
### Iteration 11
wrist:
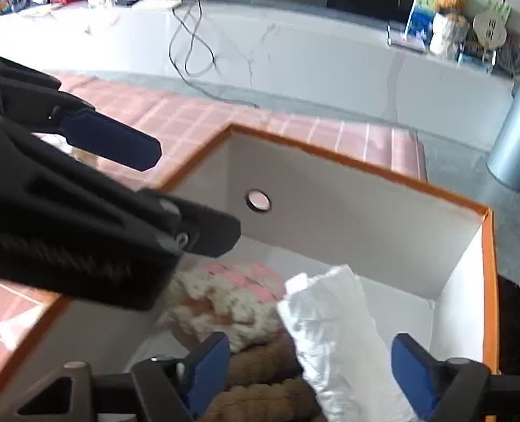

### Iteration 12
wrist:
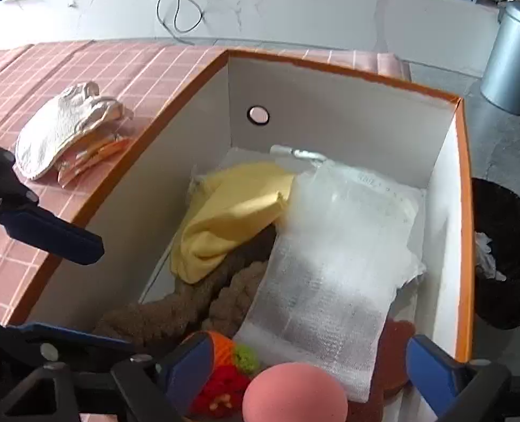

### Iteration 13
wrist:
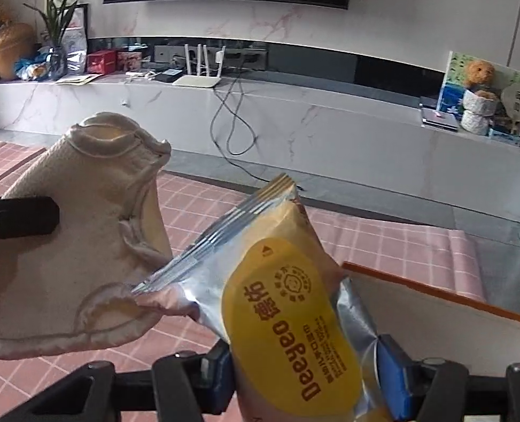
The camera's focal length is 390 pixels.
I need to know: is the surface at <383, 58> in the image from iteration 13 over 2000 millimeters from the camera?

No

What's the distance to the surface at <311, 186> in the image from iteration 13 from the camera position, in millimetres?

I'd estimate 1556 millimeters.

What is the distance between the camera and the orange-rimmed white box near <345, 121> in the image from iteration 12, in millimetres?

Maybe 348 millimeters.

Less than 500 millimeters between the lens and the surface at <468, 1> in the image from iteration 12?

No

